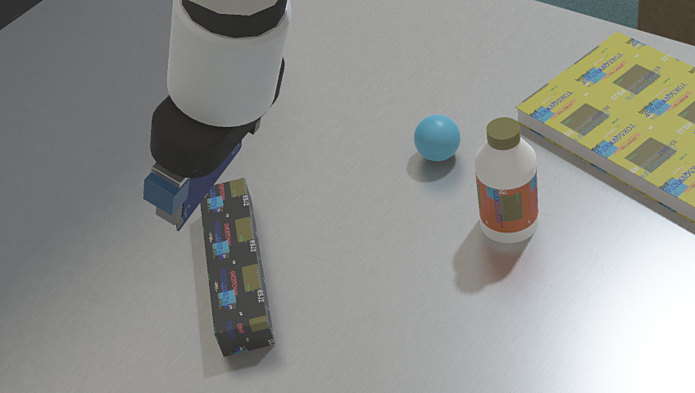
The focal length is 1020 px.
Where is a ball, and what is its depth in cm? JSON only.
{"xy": [437, 137], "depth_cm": 104.8}
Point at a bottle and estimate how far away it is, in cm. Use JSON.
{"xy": [506, 183], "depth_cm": 93.0}
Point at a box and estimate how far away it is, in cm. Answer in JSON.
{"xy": [235, 269], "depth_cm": 97.1}
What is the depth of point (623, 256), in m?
0.95
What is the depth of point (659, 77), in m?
1.09
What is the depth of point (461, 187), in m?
1.05
